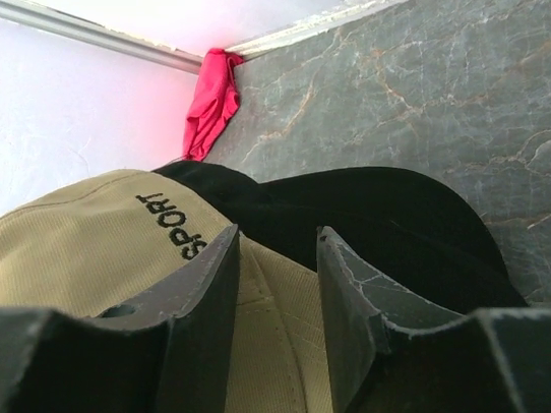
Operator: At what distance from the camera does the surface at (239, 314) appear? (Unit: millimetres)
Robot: It's 137 mm away.
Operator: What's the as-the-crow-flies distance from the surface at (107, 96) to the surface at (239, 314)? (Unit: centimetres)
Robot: It's about 69.1 cm.
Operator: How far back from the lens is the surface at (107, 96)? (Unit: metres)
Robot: The depth is 0.716 m.
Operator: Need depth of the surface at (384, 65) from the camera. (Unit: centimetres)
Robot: It's roughly 34.1 cm from the lens.
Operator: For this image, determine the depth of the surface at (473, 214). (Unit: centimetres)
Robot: 23.6 cm or so.
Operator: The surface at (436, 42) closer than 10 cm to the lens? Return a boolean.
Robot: false
